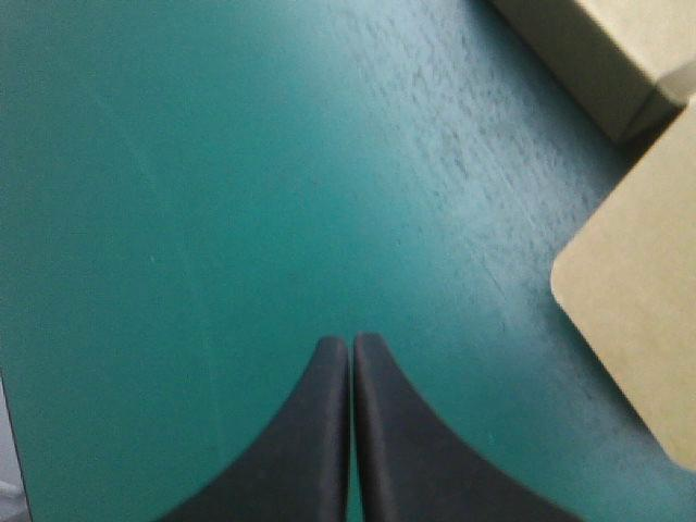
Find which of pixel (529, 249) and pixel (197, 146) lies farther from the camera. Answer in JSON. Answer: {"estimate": "pixel (197, 146)"}
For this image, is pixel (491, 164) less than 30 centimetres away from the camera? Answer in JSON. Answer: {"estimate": false}
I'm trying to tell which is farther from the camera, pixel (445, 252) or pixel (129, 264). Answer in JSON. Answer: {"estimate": "pixel (129, 264)"}
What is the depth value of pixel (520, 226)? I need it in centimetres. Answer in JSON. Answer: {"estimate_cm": 34.1}
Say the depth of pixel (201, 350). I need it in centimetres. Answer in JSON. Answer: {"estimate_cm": 40.1}
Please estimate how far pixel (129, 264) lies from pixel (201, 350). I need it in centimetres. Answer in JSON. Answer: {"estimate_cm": 9.8}
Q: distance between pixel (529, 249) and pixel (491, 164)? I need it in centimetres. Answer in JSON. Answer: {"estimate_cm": 6.1}
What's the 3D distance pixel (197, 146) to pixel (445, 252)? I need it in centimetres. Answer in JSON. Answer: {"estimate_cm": 21.8}
